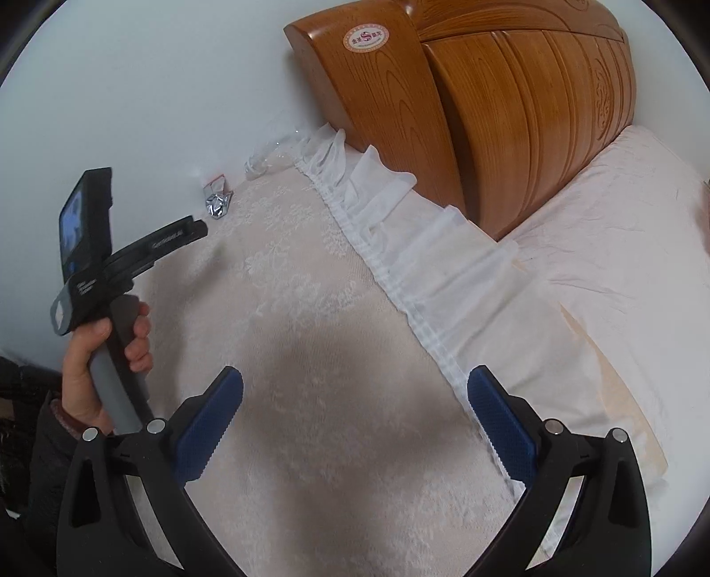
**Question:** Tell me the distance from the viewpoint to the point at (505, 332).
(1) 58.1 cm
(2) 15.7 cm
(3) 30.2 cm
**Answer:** 2

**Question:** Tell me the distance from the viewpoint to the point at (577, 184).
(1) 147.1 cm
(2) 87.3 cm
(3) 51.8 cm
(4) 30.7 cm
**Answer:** 3

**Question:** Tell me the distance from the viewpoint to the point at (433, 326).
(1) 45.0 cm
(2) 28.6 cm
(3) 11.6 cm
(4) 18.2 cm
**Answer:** 4

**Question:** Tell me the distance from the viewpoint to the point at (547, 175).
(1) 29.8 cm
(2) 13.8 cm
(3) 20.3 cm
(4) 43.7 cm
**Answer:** 4

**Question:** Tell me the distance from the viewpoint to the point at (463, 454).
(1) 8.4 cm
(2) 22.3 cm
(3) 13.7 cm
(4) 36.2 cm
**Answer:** 3

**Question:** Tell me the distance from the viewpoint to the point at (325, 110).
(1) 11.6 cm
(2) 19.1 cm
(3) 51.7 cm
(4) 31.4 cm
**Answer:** 4

